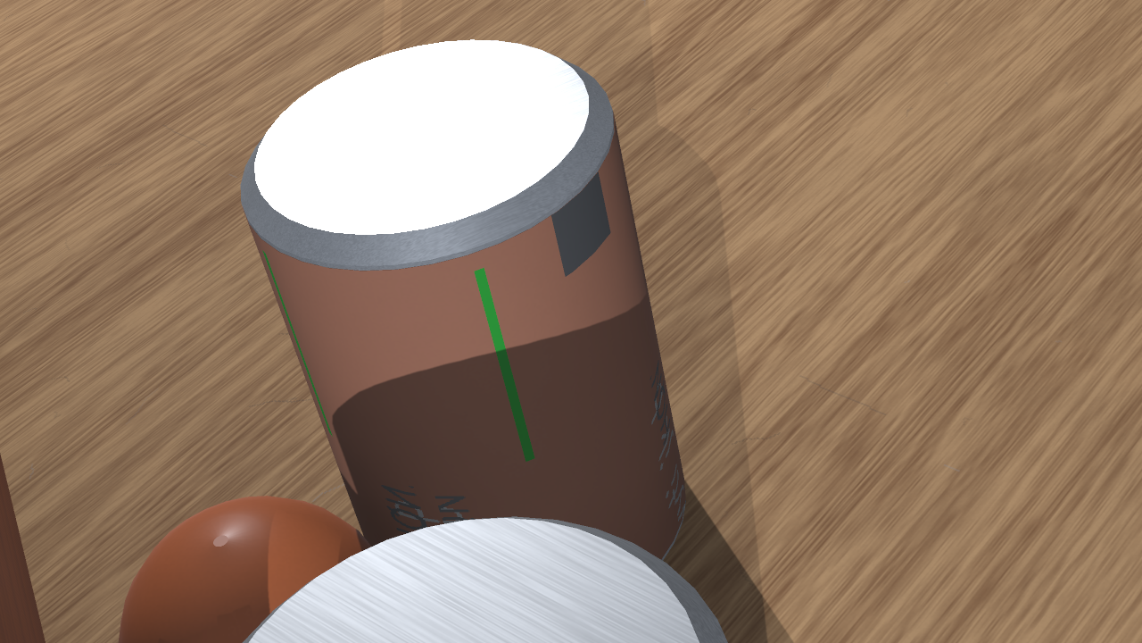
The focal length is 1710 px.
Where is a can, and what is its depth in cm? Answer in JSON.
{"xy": [470, 293], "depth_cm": 30.9}
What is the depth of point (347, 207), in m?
0.31
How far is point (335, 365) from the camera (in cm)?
32.8
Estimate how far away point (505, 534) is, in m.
0.24
